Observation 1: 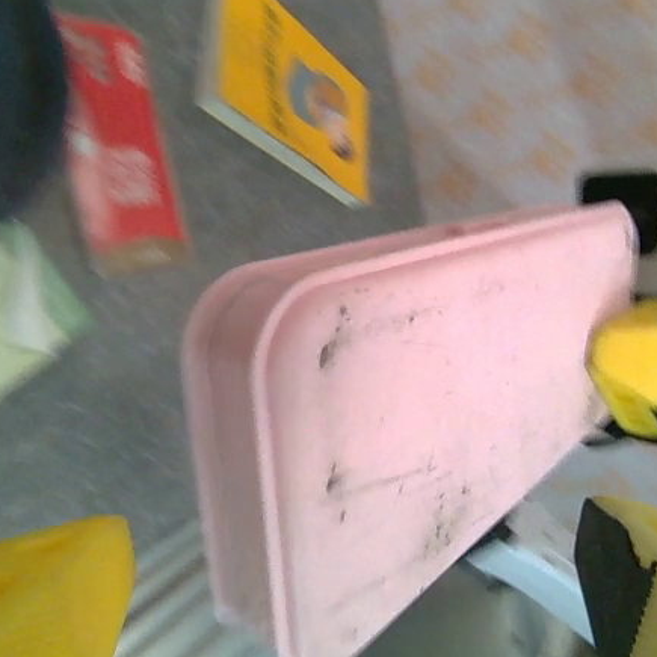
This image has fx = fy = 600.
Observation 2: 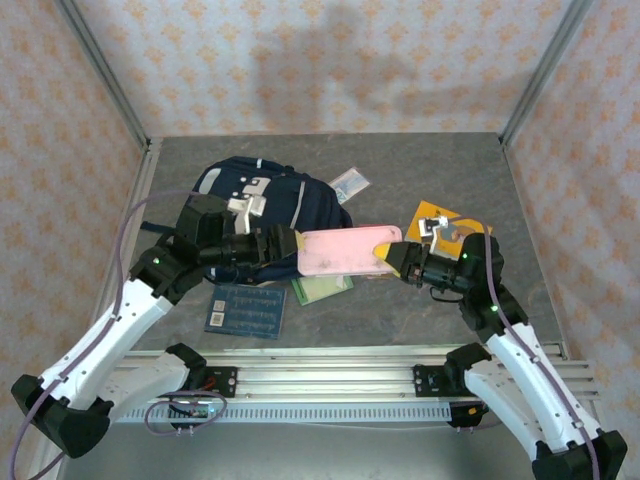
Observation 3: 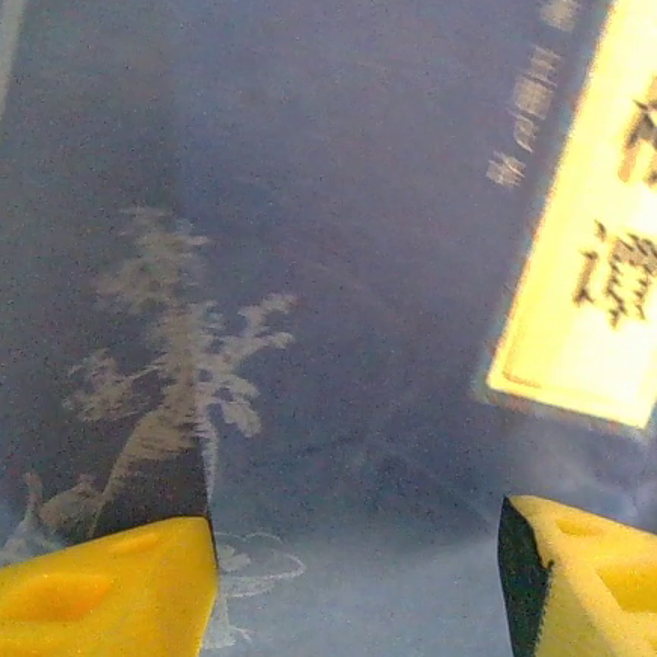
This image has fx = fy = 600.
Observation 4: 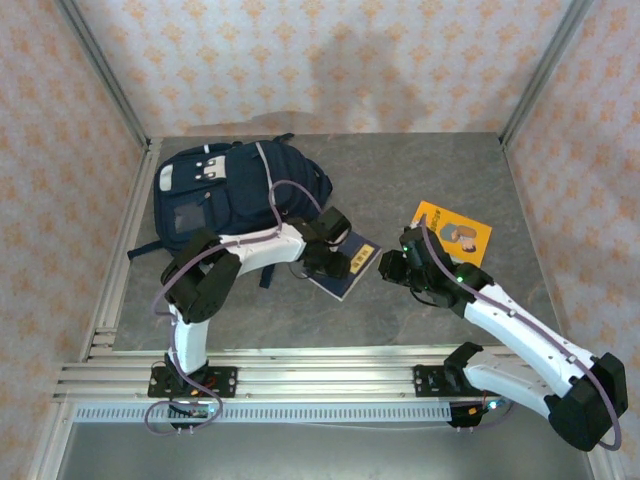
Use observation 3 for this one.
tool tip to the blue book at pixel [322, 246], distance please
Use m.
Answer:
0.045
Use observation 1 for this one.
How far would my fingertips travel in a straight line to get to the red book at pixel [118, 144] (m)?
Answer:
0.358
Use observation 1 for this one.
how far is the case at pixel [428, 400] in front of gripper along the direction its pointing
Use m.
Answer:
0.046
